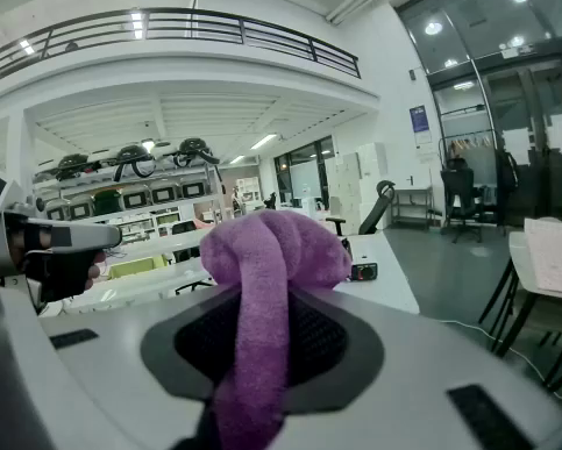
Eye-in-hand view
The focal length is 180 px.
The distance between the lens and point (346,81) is 2.2 m.
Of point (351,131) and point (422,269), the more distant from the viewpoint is point (351,131).
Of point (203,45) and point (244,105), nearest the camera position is point (203,45).
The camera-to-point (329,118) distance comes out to 3.8 m.
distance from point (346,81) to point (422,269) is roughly 2.9 m
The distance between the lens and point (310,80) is 2.0 m.
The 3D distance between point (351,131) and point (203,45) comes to 3.4 m.
